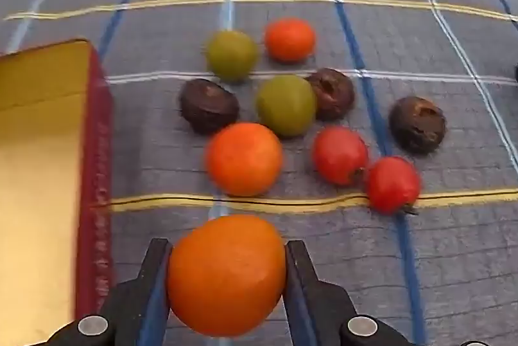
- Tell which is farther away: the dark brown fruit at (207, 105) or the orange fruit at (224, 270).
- The dark brown fruit lies farther out.
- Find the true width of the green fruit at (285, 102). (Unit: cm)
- 3.6 cm
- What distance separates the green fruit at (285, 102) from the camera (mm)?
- It's 225 mm away.
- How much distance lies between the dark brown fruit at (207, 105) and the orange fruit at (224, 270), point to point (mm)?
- Close to 143 mm.
